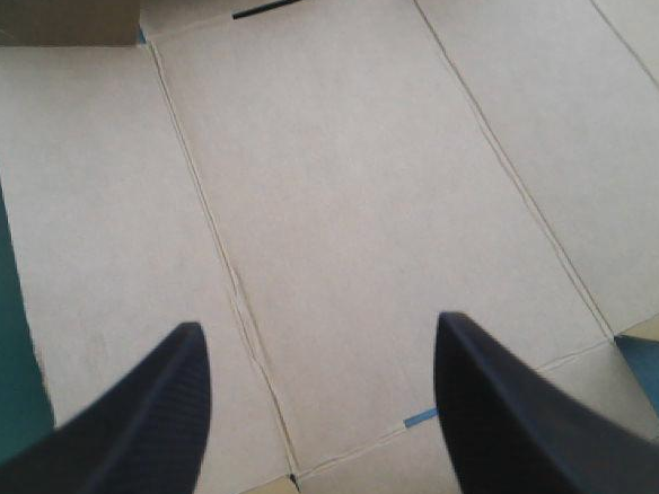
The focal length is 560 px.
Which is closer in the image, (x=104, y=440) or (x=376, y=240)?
(x=104, y=440)

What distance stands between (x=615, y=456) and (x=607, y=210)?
28.9 cm

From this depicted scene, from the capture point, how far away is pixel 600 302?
0.309 metres

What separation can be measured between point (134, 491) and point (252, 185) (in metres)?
0.264

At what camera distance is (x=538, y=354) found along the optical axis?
300mm

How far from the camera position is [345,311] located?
12.04 inches

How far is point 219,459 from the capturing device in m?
0.283

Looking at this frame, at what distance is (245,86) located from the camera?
1.163ft

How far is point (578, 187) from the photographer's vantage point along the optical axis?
13.04 inches

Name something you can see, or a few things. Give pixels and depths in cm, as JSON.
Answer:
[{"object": "creased board", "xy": [354, 171], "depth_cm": 33.3}]

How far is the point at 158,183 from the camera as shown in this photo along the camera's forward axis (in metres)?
0.330

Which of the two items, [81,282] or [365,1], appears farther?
[365,1]

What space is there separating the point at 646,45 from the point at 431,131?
0.517ft

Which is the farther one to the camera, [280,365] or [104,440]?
[280,365]

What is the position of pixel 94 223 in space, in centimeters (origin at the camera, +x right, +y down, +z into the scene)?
(-13.6, -1.4, 32.1)

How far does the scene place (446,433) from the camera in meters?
0.116

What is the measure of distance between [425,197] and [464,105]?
2.78 inches

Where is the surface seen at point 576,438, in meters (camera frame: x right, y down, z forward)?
(0.031, 0.024, 0.074)
